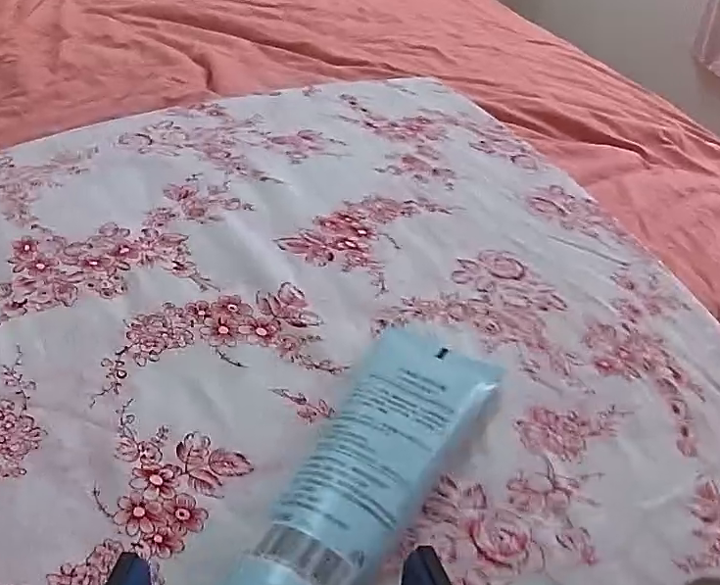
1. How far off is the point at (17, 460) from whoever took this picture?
Around 5.3 inches.
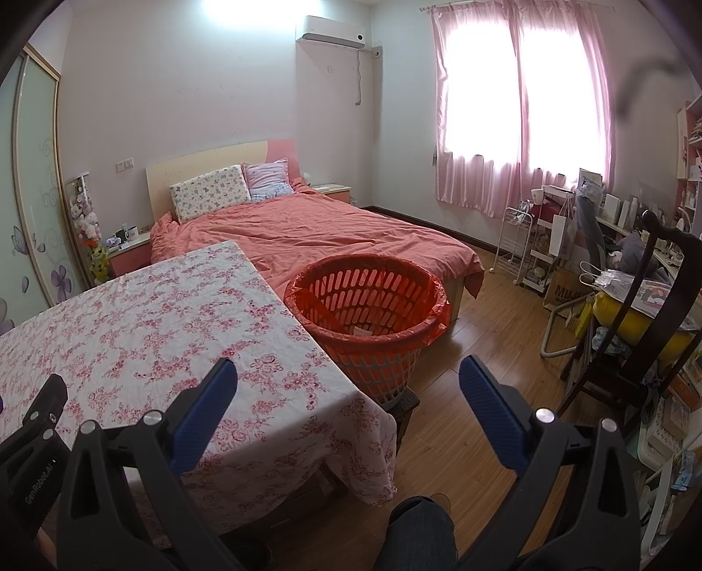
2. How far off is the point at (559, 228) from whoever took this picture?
Around 52.9 inches.
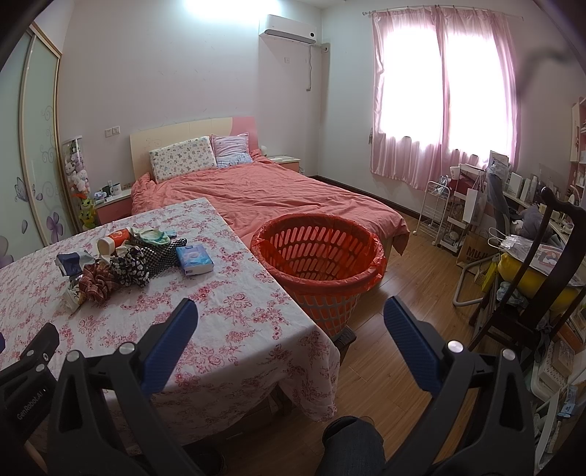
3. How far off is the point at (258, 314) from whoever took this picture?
Around 11.4 inches.
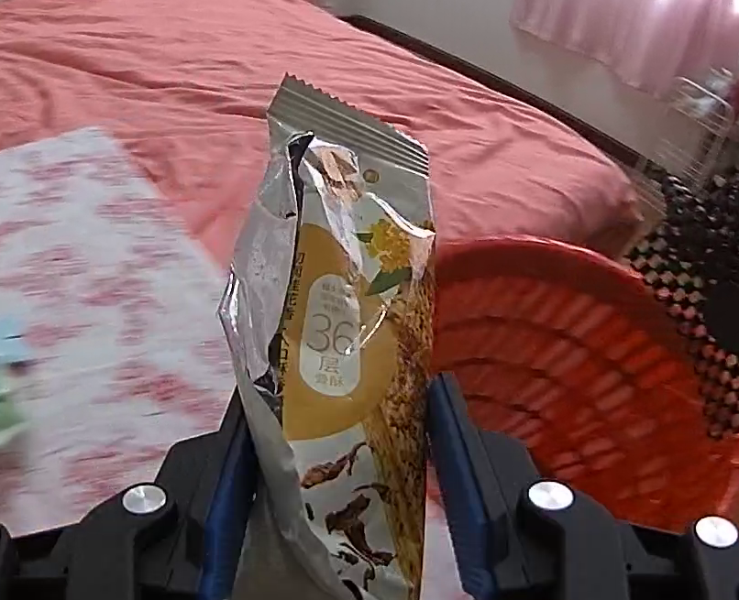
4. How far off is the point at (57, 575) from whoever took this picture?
Around 2.5 inches.
